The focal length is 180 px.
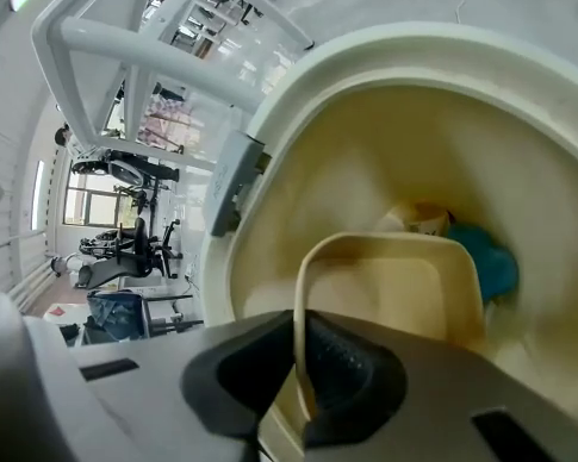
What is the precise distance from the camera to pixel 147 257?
1560 mm

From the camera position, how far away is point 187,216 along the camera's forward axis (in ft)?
5.480

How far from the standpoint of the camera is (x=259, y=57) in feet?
3.012

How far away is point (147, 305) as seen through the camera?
3.542 feet

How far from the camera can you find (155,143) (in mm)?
2051

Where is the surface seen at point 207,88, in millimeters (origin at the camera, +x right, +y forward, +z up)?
(-205, 350, 346)

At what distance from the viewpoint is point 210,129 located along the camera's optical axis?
1.381m

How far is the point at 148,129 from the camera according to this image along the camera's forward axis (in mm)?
1890

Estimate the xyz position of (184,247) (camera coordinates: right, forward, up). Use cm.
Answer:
(-105.5, 168.5, -16.9)

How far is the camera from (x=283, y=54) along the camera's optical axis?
0.730 m

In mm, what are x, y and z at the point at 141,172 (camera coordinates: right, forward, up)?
(-1690, 1677, 644)

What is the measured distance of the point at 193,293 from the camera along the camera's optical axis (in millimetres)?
1414
